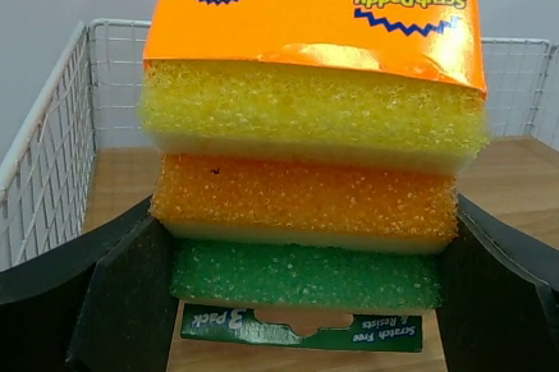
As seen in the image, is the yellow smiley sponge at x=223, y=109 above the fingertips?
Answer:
yes
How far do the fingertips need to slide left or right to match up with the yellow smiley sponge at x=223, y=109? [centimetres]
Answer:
1.5 centimeters to the left
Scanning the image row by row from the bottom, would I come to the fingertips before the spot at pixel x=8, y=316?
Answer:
no
